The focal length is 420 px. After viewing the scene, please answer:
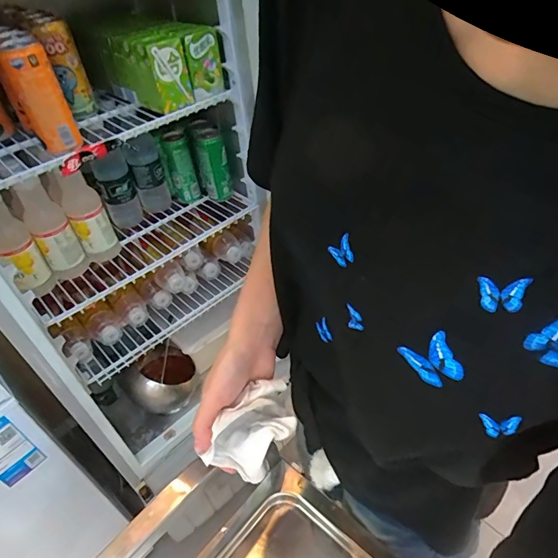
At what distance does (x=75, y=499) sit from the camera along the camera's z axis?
0.841m

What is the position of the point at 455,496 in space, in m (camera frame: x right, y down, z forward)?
(0.174, 0.214, 0.410)

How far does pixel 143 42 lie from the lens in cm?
66.3

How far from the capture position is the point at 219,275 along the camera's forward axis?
0.993m

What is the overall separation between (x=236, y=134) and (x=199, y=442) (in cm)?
64.8

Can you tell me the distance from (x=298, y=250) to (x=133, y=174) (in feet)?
2.077

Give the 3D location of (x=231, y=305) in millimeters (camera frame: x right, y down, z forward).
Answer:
(-127, 71, 1108)

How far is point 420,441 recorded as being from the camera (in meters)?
0.282

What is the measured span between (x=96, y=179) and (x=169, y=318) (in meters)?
0.405

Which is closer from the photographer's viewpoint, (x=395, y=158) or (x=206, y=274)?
(x=395, y=158)

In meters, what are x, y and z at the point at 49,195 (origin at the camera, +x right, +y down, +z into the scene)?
(-0.411, -0.150, 0.744)

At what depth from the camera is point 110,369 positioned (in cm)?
82.9

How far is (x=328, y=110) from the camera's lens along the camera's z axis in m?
0.323

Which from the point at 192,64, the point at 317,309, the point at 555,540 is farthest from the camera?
the point at 192,64

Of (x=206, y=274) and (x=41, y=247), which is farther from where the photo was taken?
(x=206, y=274)

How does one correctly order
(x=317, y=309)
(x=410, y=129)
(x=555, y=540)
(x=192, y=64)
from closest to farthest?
1. (x=555, y=540)
2. (x=410, y=129)
3. (x=317, y=309)
4. (x=192, y=64)

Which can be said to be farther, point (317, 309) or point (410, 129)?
point (317, 309)

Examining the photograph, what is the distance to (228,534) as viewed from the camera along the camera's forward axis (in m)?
0.539

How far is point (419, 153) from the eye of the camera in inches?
12.91

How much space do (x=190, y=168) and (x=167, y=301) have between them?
0.969 feet

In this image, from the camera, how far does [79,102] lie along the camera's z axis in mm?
711

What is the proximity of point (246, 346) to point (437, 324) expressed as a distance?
17.4cm

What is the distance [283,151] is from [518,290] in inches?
8.05
